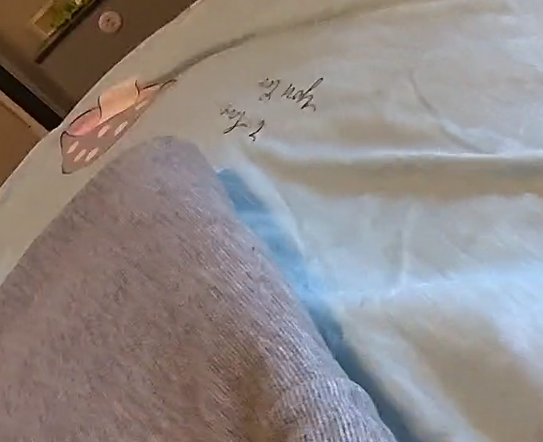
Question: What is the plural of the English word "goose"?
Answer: Geese

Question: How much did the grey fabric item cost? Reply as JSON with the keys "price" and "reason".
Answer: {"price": null, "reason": "The photo can't show what the item cost."}

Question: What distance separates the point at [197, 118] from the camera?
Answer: 39.9 cm, roughly.

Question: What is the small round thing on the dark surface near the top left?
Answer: A round knob

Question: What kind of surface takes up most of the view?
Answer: It is a pale blue-green cloth with a printed picture and some script lettering.

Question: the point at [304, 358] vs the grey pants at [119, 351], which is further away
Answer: The farther one is the grey pants at [119, 351].

